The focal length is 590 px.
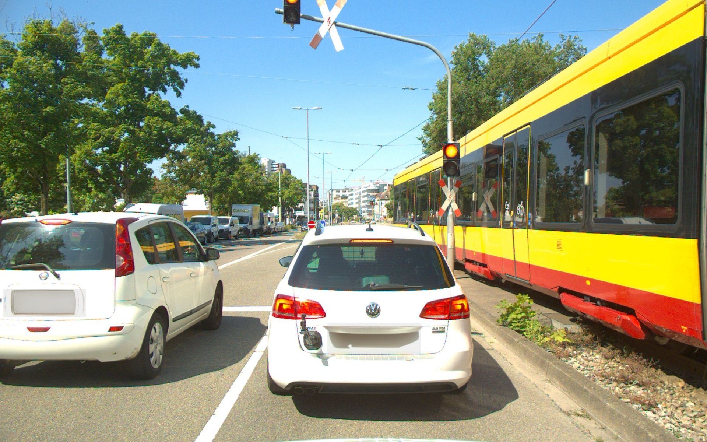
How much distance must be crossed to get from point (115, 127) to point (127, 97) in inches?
86.9

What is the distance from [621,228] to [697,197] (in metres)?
1.31

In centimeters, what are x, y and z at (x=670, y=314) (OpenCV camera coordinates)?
(294, 88, 562)

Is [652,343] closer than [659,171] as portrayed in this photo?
No

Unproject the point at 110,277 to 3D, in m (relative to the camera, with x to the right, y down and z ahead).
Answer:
(-2.21, 0.50, 5.28)

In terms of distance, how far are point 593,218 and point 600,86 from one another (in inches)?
58.2

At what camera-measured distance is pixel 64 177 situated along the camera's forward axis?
2973cm

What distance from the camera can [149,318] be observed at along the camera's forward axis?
5431 millimetres

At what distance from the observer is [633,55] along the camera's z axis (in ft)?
20.3

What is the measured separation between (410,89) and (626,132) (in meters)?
15.0

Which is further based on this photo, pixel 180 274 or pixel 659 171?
pixel 180 274

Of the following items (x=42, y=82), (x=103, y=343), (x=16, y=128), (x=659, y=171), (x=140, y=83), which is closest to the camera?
(x=103, y=343)

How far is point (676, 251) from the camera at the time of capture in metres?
5.28

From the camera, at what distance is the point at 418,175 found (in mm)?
20648

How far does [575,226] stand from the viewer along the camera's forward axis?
25.0ft

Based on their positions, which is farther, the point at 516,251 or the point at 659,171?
the point at 516,251

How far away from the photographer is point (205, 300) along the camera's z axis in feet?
24.4

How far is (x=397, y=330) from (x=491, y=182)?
9.79 meters

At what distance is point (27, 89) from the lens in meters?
23.1

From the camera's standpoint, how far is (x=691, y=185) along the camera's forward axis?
200 inches

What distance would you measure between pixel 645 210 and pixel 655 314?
989 mm

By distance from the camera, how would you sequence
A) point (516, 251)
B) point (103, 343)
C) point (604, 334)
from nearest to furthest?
point (103, 343)
point (604, 334)
point (516, 251)

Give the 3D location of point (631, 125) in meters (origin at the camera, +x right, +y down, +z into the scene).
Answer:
(2.86, -0.92, 6.25)
